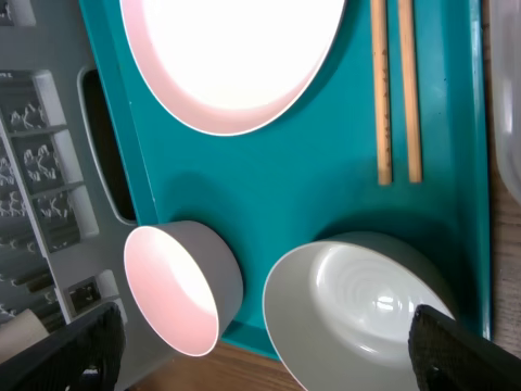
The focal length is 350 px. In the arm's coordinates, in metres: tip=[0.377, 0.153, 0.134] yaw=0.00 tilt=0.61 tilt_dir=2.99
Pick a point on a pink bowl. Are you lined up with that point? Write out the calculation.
Pink bowl: pixel (182, 269)
Spot straight below the gripper: (404, 189)
Offset right in the image ≈ -0.198 m
Offset up in the image ≈ -0.125 m
Image right, in the arm's axes = (cos(yaw), sin(yaw)) = (cos(0.00), sin(0.00)) = (1.000, 0.000)
Image up, in the arm's axes = (-sin(yaw), cos(yaw)) = (0.000, 1.000)
Move = offset right * image right + offset up * image up = -0.198 * (1.000, 0.000) + (-0.125) * (0.000, 1.000) = (-0.198, -0.125) m
New position = tip + move = (0.377, 0.153) + (-0.198, -0.125) = (0.179, 0.028) m
Length of the move = sqrt((-0.198)^2 + (-0.125)^2) = 0.234 m
Lined up (within 0.02 m)? 0.234 >= 0.02, so no
